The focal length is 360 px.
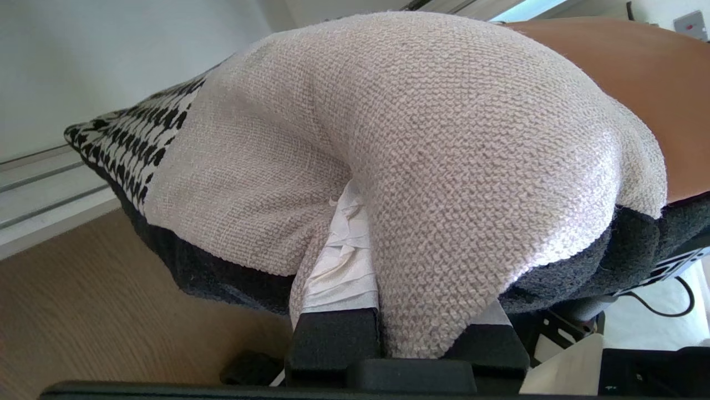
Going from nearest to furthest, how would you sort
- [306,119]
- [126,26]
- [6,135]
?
1. [306,119]
2. [6,135]
3. [126,26]

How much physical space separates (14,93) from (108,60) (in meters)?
0.122

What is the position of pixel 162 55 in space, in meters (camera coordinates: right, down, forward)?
(-0.297, -0.227, 0.541)

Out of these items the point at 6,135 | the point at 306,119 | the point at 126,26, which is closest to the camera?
the point at 306,119

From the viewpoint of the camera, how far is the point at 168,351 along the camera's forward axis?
0.598 meters

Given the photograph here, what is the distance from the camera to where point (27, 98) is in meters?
0.402

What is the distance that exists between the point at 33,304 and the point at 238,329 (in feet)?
1.034

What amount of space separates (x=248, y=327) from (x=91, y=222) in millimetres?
330

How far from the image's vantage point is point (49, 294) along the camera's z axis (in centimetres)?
50.7

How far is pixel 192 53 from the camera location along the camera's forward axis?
0.581m

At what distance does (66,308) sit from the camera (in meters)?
0.518

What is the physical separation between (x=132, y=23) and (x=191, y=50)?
8.9 centimetres

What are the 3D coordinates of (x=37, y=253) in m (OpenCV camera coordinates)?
(-0.460, 0.069, 0.508)

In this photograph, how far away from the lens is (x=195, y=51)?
58.5 centimetres

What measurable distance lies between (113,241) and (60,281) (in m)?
0.088

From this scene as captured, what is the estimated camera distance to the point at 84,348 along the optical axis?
1.709 feet

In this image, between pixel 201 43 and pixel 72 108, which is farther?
pixel 201 43

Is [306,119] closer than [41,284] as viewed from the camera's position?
Yes

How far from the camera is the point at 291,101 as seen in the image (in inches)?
4.55

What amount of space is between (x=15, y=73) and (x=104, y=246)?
0.902 ft

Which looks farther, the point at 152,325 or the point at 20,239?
the point at 152,325

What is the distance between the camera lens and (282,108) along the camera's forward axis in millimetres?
119

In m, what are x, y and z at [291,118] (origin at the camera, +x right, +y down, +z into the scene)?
(-0.021, -0.028, 0.117)
